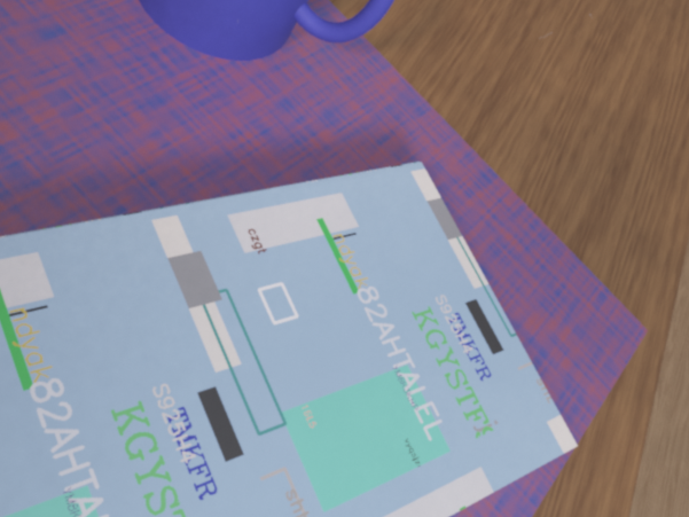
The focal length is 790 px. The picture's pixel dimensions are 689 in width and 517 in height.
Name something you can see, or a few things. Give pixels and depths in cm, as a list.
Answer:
- book [244, 377]: 29.1 cm

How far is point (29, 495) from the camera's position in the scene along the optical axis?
9.52 inches

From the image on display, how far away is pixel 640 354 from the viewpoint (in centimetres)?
42.4

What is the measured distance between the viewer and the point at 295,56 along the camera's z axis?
0.417 meters

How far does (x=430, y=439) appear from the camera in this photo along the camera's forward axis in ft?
1.022

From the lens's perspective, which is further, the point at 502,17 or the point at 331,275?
the point at 502,17

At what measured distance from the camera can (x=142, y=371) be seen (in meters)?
0.275

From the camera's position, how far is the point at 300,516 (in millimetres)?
274

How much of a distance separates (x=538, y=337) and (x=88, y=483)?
23.1 centimetres

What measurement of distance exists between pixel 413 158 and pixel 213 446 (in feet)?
0.670

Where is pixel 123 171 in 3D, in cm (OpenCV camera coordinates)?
(-9.4, -3.7, 33.8)

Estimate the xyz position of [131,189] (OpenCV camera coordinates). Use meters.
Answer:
(-0.090, -0.029, 0.335)

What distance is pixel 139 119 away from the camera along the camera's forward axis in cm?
35.5

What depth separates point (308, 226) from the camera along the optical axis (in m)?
0.337

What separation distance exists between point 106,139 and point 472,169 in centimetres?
19.7
